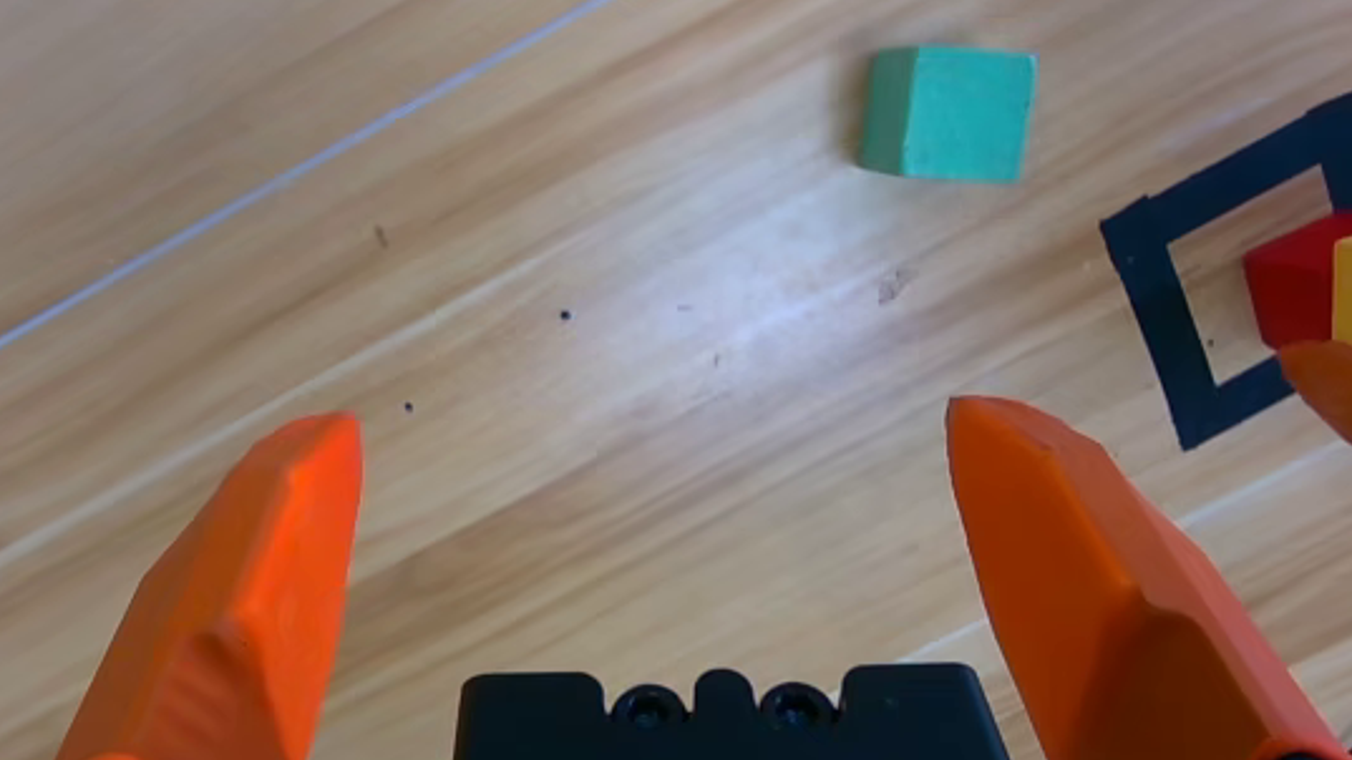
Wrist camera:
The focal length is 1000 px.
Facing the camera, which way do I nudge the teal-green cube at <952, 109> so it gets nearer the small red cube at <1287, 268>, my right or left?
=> left
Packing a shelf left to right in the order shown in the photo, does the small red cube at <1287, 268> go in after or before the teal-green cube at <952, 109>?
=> after
